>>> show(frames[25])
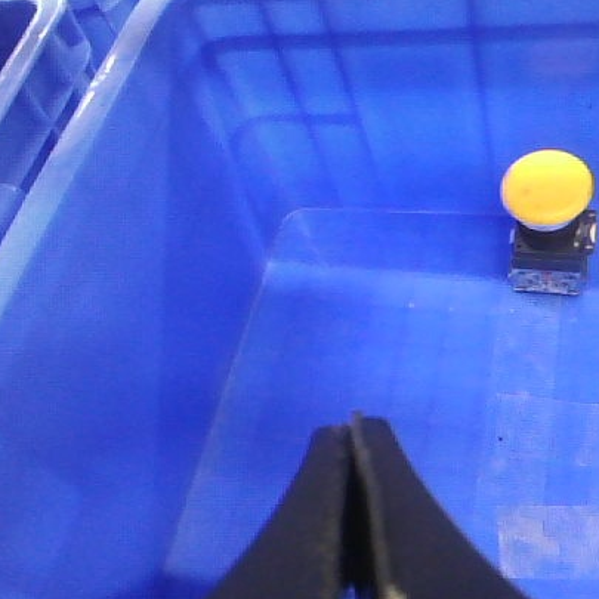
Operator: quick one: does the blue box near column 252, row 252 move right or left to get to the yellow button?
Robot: Right.
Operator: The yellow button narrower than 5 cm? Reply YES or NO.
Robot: YES.
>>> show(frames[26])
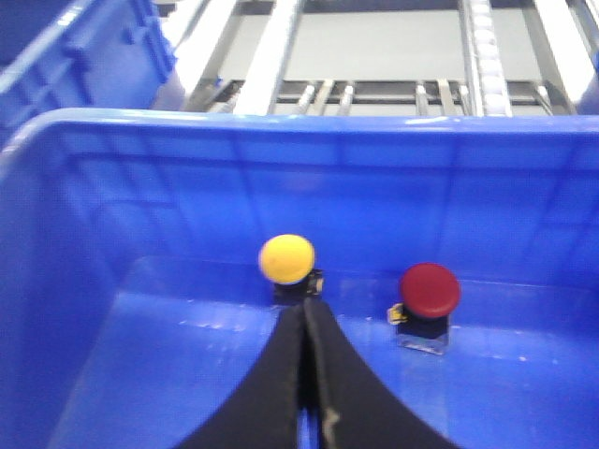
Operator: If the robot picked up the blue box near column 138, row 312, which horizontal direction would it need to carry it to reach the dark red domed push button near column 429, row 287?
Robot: Right.
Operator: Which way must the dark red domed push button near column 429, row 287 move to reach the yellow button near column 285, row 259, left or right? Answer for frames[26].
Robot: Left.
